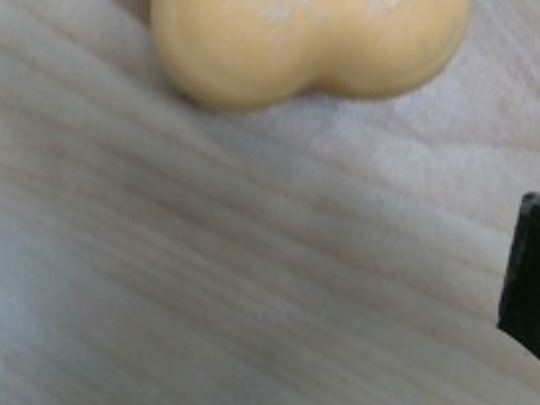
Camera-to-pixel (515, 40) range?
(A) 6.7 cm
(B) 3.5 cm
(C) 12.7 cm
C
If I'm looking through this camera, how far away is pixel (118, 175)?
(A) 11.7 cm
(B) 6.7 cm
A
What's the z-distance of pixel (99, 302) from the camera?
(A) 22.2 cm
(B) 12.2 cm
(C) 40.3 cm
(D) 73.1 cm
B
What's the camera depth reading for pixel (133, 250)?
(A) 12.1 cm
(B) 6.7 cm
A
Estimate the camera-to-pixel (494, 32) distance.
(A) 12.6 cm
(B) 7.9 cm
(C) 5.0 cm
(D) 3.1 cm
A
